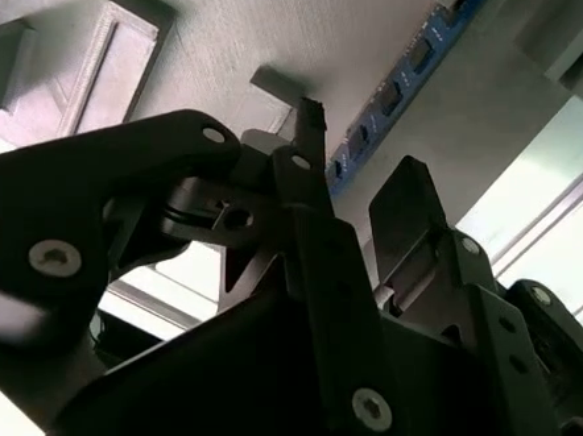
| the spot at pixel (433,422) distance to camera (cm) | 7.6 |
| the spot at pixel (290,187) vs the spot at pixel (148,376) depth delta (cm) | 4.4 |
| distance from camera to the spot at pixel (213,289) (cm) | 23.0 |
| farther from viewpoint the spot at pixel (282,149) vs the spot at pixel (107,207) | spot at pixel (282,149) |
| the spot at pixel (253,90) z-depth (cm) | 16.0 |
